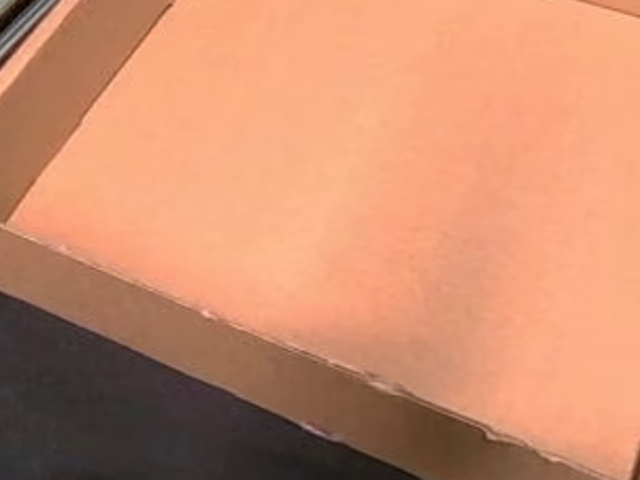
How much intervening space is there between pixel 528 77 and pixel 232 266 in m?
0.125

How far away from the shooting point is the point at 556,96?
11.59 inches

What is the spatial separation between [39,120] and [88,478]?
110mm

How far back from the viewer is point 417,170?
0.886ft

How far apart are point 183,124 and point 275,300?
74 mm

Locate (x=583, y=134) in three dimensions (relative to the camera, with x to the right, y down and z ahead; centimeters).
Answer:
(8.2, -3.2, 28.5)

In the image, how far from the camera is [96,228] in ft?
0.812

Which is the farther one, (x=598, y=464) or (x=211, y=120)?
(x=211, y=120)

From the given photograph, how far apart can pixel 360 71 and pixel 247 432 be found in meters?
0.138

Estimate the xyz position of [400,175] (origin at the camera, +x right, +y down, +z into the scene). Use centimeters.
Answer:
(2.4, -1.9, 26.8)

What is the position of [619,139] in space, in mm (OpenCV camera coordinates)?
(93, -31, 285)

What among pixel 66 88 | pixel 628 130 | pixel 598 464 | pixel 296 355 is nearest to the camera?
pixel 296 355

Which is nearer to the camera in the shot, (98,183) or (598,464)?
(598,464)

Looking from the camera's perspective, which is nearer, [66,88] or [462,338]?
[462,338]

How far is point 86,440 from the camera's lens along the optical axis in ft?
0.677

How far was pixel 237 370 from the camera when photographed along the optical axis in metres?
0.205

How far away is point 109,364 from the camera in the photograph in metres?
0.221

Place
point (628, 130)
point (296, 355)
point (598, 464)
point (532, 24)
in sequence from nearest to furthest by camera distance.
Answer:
point (296, 355)
point (598, 464)
point (628, 130)
point (532, 24)

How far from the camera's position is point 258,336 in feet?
0.617

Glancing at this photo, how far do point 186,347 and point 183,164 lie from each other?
76mm

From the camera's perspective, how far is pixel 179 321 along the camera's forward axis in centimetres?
19.8

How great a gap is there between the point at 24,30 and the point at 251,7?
0.090 m

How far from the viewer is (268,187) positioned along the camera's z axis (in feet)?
0.858
